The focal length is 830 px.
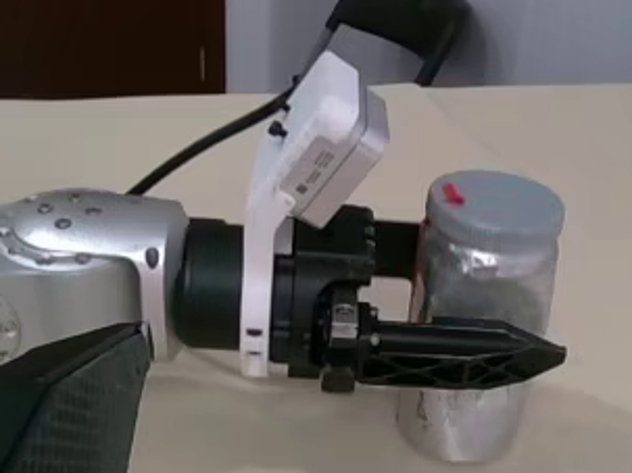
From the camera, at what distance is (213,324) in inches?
11.54

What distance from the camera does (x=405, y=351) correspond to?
277mm

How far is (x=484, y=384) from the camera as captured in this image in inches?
11.39

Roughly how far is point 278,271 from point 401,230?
0.062m

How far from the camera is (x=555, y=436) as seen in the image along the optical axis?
1.139 ft

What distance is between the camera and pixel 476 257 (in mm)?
289

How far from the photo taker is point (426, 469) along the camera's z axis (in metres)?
0.323

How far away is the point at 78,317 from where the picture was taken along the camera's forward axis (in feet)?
0.932

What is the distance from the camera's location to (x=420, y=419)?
32.7 centimetres

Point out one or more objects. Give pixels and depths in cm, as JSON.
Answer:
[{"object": "jar", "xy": [484, 307], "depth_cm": 29.7}]

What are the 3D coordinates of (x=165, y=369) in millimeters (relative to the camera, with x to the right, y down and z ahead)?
(-67, 59, 369)

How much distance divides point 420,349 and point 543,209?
0.232 feet

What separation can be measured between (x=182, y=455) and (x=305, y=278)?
94 millimetres

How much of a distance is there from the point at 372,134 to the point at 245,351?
90mm

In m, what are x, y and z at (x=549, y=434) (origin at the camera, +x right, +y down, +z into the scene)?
(0.102, 0.086, 0.349)
